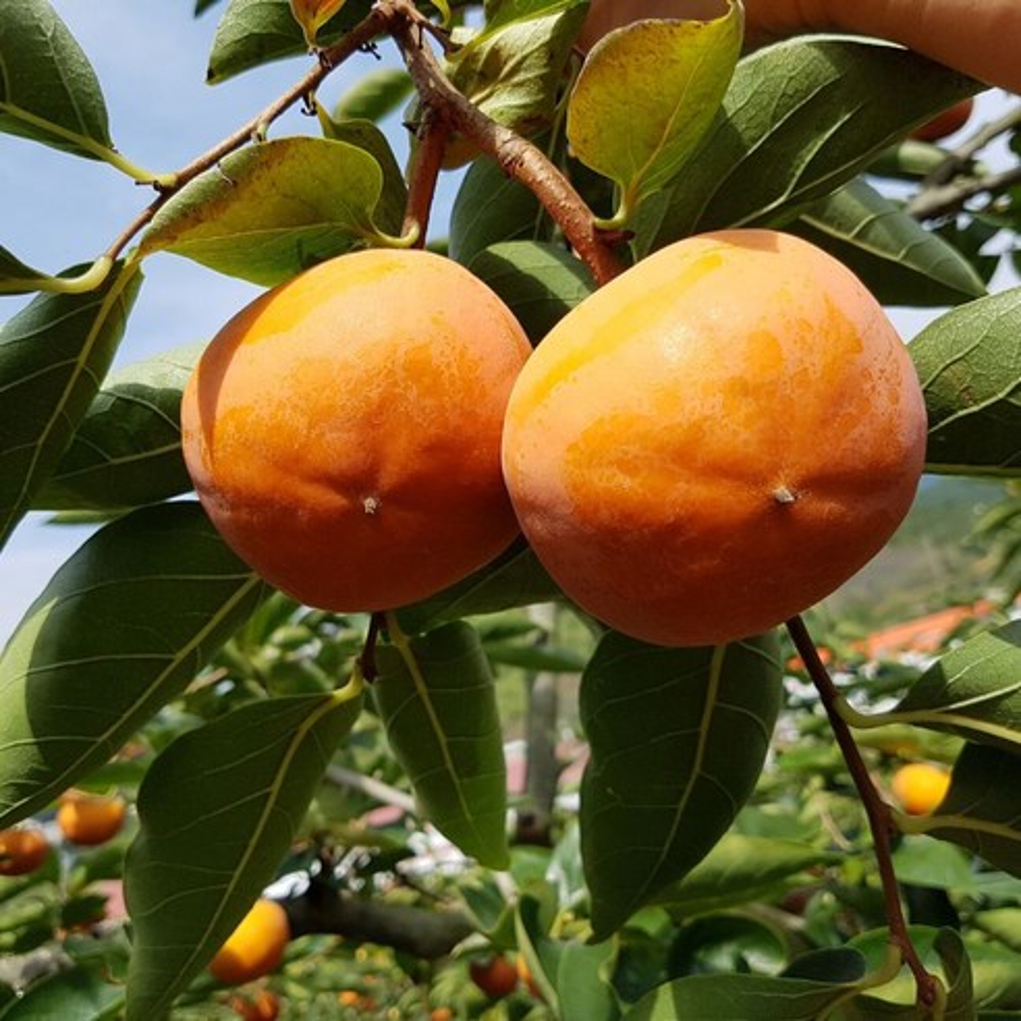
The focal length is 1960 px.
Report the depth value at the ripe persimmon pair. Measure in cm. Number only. 38.4
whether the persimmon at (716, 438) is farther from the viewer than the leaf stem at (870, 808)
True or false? False
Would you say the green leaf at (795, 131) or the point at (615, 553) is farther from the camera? green leaf at (795, 131)
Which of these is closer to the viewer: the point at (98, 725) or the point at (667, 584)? point at (667, 584)
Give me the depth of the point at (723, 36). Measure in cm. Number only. 41.3
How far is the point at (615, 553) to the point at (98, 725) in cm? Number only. 16.8
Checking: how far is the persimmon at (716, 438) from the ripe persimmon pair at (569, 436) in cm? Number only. 2.9
